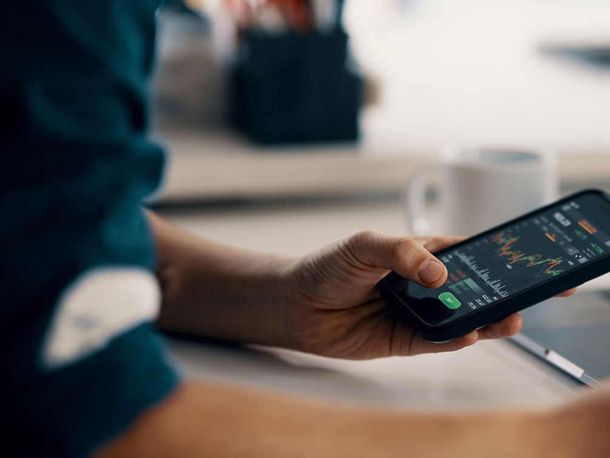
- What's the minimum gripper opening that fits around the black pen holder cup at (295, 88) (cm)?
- 9.8 centimetres.
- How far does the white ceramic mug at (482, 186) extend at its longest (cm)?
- 10.2 centimetres.
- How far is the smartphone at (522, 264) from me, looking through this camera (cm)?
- 79.6 centimetres.
